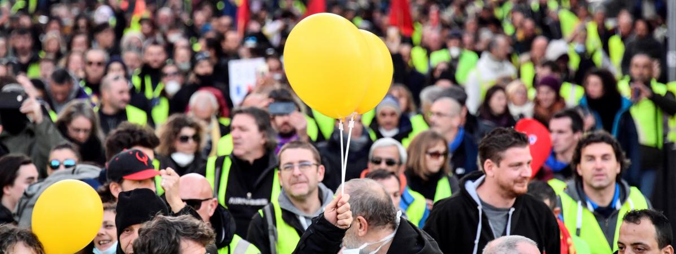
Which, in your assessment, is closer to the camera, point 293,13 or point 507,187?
point 507,187

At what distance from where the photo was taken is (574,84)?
26.6 meters

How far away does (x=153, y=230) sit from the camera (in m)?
8.92

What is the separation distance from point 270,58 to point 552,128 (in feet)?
24.3

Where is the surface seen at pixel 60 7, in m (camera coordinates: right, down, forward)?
(-5.38, -2.32, 38.56)

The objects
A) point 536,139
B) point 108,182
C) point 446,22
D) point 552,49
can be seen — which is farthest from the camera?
point 446,22

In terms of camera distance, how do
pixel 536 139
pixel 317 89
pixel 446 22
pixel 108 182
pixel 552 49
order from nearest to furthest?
pixel 317 89
pixel 108 182
pixel 536 139
pixel 552 49
pixel 446 22

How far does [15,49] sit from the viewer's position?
97.4 ft

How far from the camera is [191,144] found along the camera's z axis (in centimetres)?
1756

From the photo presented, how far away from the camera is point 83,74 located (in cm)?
2617

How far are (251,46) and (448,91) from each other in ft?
22.5

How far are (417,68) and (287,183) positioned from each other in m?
20.9

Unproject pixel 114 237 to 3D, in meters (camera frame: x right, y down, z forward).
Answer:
(-1.37, 0.68, 12.23)

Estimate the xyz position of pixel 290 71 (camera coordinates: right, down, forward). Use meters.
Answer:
(-0.26, -0.30, 10.70)

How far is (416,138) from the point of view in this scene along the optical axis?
56.6 feet

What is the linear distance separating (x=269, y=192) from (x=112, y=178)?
2947mm

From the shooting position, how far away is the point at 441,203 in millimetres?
12523

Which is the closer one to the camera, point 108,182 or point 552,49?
point 108,182

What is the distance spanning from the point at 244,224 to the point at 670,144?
3.98m

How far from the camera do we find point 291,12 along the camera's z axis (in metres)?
37.7

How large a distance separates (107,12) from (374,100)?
85.4 ft

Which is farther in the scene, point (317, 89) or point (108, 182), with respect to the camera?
point (108, 182)

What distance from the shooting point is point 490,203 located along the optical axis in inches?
487
